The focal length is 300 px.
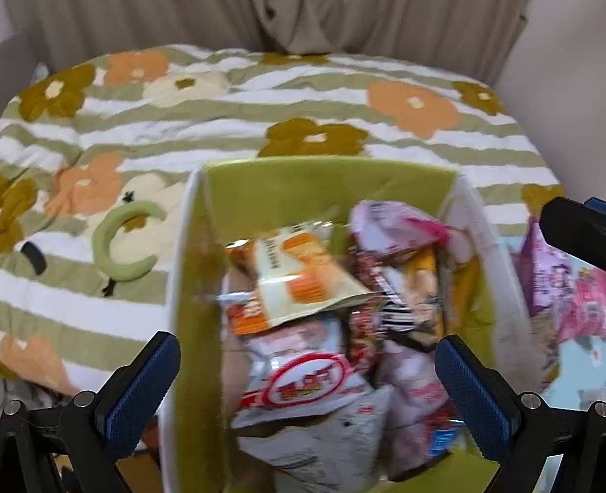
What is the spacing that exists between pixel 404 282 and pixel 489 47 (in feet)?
4.37

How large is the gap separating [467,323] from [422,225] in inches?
3.99

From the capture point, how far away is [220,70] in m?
0.83

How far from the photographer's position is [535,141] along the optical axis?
87.3 centimetres

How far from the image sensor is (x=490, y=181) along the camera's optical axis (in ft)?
2.24

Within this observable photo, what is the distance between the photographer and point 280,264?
0.754ft

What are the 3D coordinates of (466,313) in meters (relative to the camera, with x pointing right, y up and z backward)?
(0.150, -0.061, -0.243)

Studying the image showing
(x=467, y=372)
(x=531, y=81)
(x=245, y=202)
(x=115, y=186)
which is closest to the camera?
(x=467, y=372)

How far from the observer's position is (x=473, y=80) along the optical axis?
3.247 ft

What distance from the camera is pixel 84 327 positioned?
437 millimetres

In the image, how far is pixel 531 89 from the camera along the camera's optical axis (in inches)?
32.32

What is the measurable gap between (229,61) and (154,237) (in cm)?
69.8

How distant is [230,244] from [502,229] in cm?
65.1

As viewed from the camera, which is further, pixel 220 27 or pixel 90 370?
pixel 220 27

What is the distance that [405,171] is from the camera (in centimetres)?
25.3

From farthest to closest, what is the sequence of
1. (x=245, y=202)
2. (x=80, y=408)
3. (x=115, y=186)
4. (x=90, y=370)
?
(x=115, y=186) > (x=90, y=370) > (x=245, y=202) > (x=80, y=408)

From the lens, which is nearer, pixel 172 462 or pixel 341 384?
pixel 172 462

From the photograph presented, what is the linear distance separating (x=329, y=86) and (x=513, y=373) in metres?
0.83

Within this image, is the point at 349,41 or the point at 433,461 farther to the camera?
the point at 349,41

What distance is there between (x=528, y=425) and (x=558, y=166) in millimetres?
1182

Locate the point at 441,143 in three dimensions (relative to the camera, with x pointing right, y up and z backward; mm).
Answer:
(376, 284, -727)

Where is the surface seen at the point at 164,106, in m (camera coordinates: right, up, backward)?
(-0.372, 0.377, -0.686)

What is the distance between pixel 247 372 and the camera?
0.25 m
